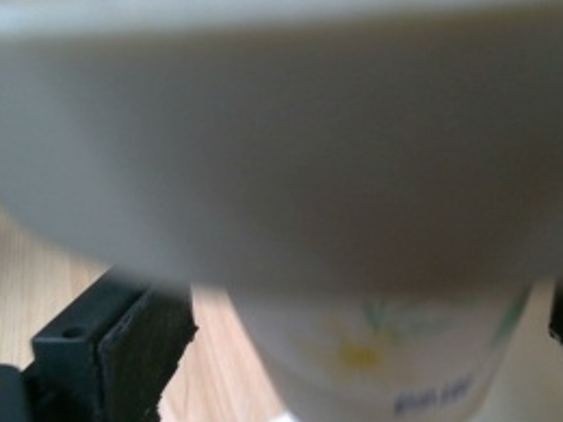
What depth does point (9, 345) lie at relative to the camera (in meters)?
0.27

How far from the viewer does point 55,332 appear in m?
0.07

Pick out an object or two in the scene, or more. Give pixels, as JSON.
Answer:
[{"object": "bottom paper cup", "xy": [384, 384]}]

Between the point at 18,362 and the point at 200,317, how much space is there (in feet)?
0.30

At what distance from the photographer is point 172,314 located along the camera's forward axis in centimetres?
8.4

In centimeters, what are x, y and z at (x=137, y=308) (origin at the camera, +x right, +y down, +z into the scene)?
(-2.2, 1.5, 7.5)

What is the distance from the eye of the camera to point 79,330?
6.8 cm

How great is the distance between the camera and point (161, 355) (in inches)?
3.16

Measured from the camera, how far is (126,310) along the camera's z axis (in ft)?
0.24

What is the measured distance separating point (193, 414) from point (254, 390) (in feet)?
0.09

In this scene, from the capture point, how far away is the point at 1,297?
0.978 ft

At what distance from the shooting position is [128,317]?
0.07 metres

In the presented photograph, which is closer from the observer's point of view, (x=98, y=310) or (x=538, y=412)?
(x=98, y=310)

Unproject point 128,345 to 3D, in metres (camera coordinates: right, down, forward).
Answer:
(-0.022, 0.020, 0.071)

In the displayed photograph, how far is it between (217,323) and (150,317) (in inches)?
7.28

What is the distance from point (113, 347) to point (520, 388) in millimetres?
194
